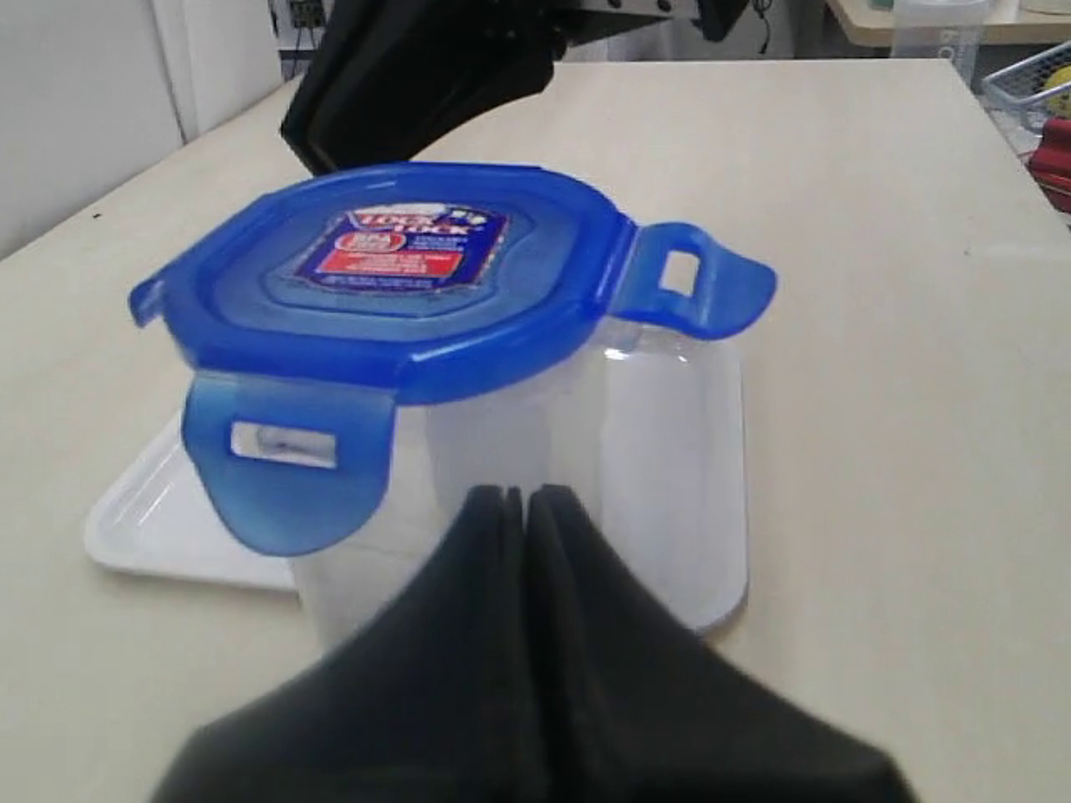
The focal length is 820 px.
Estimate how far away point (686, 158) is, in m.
0.653
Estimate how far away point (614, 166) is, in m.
0.648
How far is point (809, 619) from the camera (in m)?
0.287
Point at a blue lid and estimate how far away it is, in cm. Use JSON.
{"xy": [370, 291], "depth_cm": 14.5}
